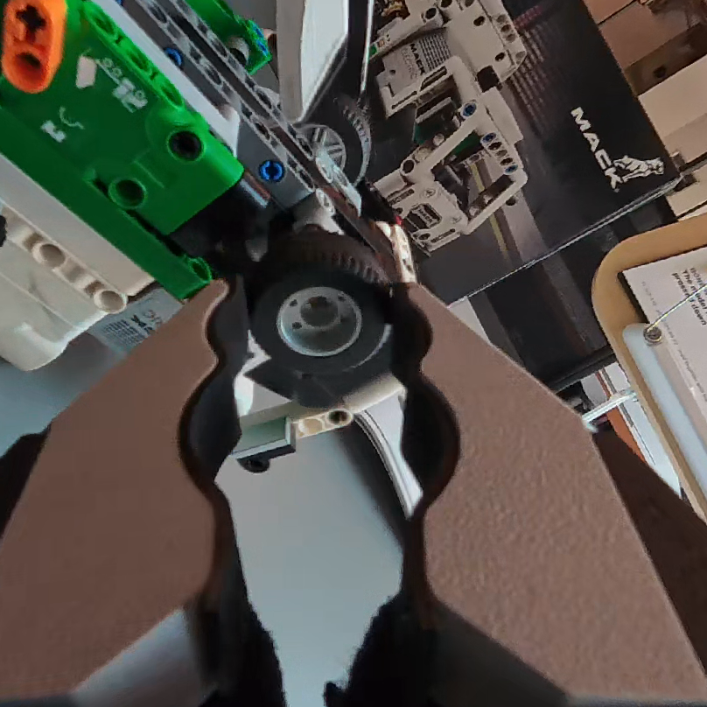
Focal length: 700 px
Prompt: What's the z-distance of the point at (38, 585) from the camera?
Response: 2.8 in

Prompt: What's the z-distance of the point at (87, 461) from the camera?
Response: 3.5 in

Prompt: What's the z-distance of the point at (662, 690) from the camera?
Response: 2.5 in

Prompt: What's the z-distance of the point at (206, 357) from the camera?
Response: 4.2 in

